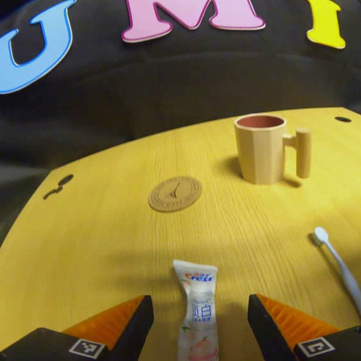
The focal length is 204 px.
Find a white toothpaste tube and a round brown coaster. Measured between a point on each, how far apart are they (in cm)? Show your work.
White toothpaste tube: pixel (197, 332), depth ~ 14.7 cm
Round brown coaster: pixel (175, 195), depth ~ 33.6 cm
Difference in the image plane ~ 15.2 cm
Depth difference = 33.6 - 14.7 = 18.9 cm
Straight-line distance = sqrt(difference in the image plane**2 + depth difference**2) = sqrt(15.2**2 + 18.9**2) = 24.3 cm
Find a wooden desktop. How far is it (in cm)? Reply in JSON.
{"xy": [98, 255], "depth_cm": 26.4}
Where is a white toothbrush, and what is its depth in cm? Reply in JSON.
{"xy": [347, 276], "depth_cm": 16.3}
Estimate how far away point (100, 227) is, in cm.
30.9
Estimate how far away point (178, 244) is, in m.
0.257
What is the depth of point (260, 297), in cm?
13.8
